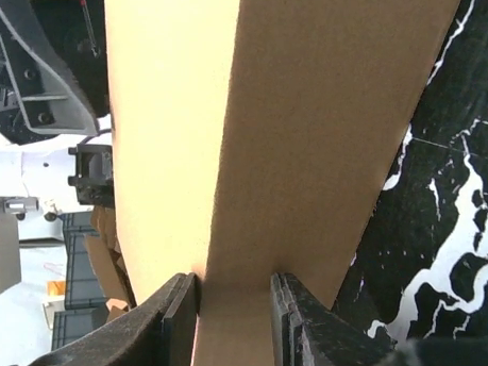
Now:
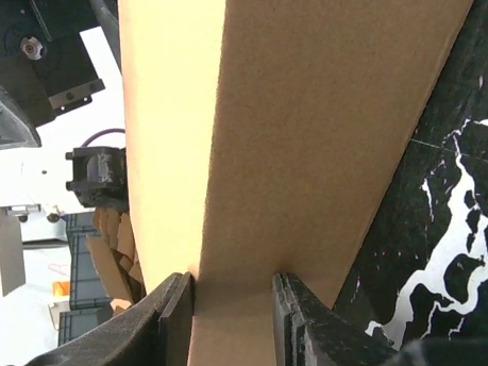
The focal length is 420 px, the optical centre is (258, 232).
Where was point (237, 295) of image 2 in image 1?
[242, 291]
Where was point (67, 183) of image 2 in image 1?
[69, 178]
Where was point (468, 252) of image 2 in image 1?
[475, 251]
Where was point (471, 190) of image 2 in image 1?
[479, 190]
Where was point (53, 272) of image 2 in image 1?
[49, 272]
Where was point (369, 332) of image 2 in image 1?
[371, 331]
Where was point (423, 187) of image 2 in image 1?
[430, 187]
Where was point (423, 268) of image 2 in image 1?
[429, 267]
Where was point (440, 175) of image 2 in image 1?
[448, 174]
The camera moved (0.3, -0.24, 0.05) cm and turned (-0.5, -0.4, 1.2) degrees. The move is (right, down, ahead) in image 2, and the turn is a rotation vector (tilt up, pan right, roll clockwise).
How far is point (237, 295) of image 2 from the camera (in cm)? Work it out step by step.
Same point in image 1: (242, 291)
Lens distortion: small
With the camera's turn undone = (242, 291) rotated by (0.5, 0.4, -1.2) degrees = (246, 288)
Shift in x = 246 - 237 = 9 px, too small to triangulate
Depth by eye ≈ 14.3 cm
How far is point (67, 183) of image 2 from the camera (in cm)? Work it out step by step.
Same point in image 1: (69, 178)
Lens distortion: small
With the camera's turn undone = (69, 178) rotated by (0.5, 0.4, -1.2) degrees = (71, 178)
Shift in y = 178 - 183 = -5 px, too small to triangulate
Depth by eye ≈ 55.3 cm
